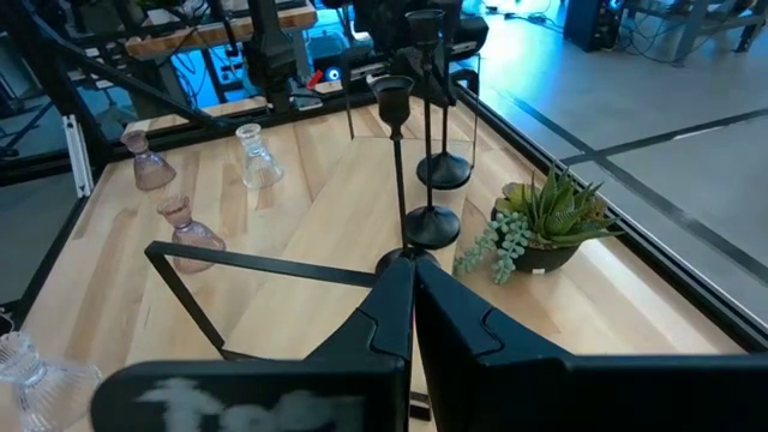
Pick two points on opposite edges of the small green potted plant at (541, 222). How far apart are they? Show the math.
True size ≈ 14.9 cm
Endpoints: (468, 249), (603, 201)
Size in the image = √((603 - 468)² + (249 - 201)²) = 143 px
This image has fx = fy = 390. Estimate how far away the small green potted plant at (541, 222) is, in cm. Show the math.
Distance = focal length × true size / size in the image = 390 × 14.9 / 143 = 40.6 cm
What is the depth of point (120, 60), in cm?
158.4
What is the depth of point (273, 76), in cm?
74.1
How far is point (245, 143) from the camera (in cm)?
62.5
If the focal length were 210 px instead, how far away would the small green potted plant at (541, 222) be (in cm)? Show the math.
Distance = focal length × true size / size in the image = 210 × 14.9 / 143 = 21.9 cm
